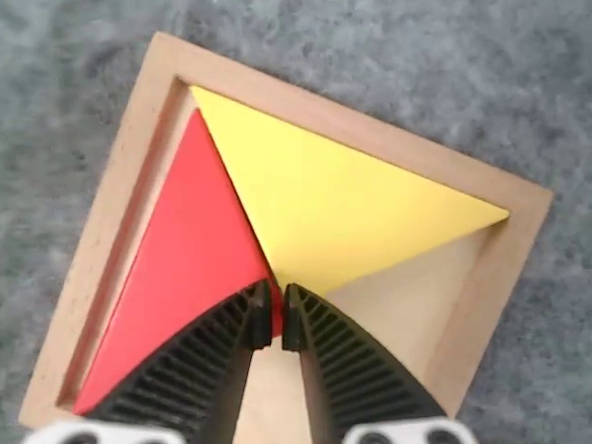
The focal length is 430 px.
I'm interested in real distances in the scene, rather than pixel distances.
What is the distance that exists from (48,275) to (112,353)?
3.3 centimetres

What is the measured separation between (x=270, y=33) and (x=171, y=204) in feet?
0.189

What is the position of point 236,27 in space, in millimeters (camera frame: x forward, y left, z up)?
(127, 17, 57)

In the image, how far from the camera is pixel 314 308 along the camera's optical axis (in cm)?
11.1

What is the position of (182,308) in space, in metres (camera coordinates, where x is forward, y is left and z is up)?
(0.125, 0.033, -0.025)

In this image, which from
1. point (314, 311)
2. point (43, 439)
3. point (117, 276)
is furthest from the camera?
point (117, 276)

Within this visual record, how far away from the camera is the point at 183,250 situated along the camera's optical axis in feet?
0.404

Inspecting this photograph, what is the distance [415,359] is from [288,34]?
105mm

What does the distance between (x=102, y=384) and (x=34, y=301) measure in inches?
1.36

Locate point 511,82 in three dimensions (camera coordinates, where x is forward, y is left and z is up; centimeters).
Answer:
(12.9, -6.3, 4.1)

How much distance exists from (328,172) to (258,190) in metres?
0.020

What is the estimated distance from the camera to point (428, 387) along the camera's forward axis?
0.135 meters

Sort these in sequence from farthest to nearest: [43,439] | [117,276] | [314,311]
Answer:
[117,276]
[314,311]
[43,439]

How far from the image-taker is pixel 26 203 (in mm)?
132

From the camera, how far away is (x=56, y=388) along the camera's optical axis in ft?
0.425

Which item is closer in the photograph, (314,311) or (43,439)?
(43,439)

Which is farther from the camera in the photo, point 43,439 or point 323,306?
point 323,306

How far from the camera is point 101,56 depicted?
0.128 m

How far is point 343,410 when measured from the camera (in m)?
0.082

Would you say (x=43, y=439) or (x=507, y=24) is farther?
(x=507, y=24)

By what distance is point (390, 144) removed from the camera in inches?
4.87

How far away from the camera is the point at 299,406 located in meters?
0.138
